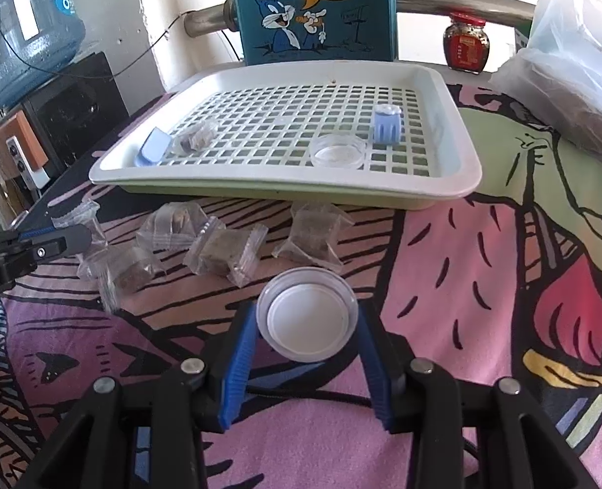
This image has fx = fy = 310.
Input: The surface at (258, 248) from the surface at (223, 175), distance? No need to be exact.
Output: Roughly 5 cm
Input: Which is nearer in depth, the surface at (258, 248) or the surface at (213, 124)?
Output: The surface at (258, 248)
Input: So is the surface at (100, 177) further from the camera than 30 cm, would you say?
Output: No
